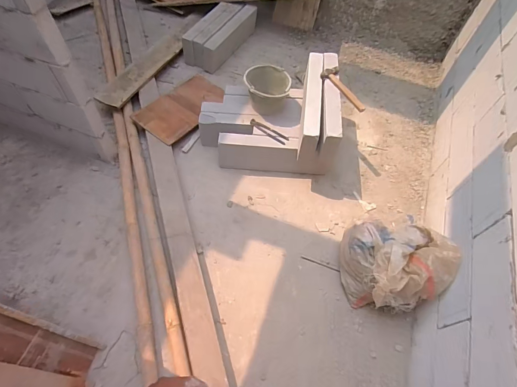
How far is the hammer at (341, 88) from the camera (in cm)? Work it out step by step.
Edge pixels: (323, 70), (365, 108)
Actual size across the view ≈ 27.2 cm
Apparent size = sqrt((365 - 323)^2 + (108 - 70)^2) = 57 px
Focal length ≈ 330 px
Distance from the camera = focal length * actual size / apparent size = 330 * 27.2 / 57 = 157.5 cm
